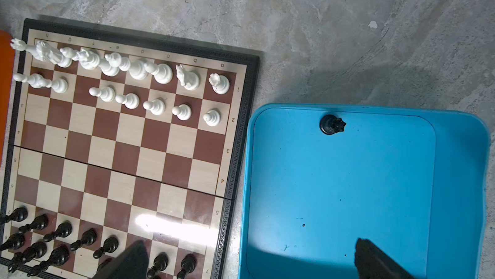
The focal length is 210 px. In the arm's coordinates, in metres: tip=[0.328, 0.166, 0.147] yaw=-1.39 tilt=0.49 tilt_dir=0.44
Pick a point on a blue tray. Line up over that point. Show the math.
Blue tray: pixel (459, 174)
Going straight down, the gripper lands at: (264, 181)
Error right in the image ≈ 0.166 m
Error up in the image ≈ 0.015 m
Image right, in the arm's axes = (cos(yaw), sin(yaw)) = (cos(-1.39), sin(-1.39)) = (0.180, -0.984)
Image up, in the arm's axes = (-sin(yaw), cos(yaw)) = (0.984, 0.180)
Move = error right × image right + error up × image up = 0.166 × (0.180, -0.984) + 0.015 × (0.984, 0.180) = (0.045, -0.161) m
Goal = tip + move = (0.328, 0.166) + (0.045, -0.161) = (0.373, 0.005) m
Distance to move = √(0.045² + (-0.161)²) = 0.167 m
Lined up to begin with (within 0.02 m)? 0.167 ≥ 0.02, so no
